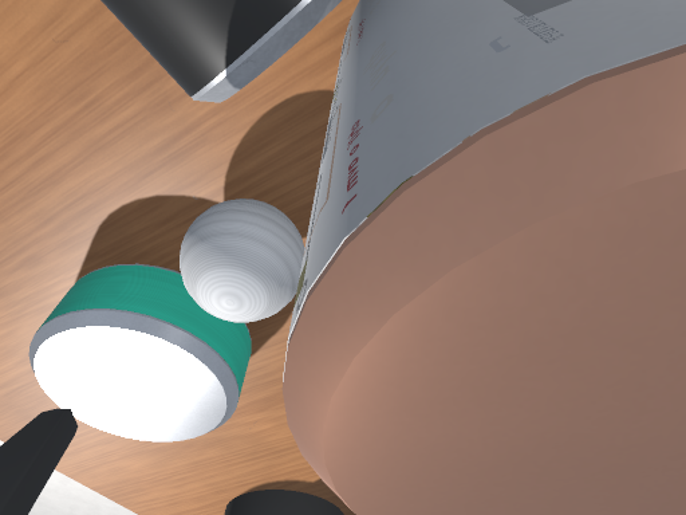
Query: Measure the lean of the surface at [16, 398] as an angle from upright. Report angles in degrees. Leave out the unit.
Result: 90
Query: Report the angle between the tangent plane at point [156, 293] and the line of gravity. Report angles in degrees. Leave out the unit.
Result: 0
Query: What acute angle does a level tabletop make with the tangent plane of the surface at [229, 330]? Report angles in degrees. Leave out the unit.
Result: 90
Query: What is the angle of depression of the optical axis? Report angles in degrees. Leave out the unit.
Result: 52
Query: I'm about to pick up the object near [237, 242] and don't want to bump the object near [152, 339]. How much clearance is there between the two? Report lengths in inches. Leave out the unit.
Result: 0.6
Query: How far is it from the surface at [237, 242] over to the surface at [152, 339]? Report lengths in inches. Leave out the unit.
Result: 2.3
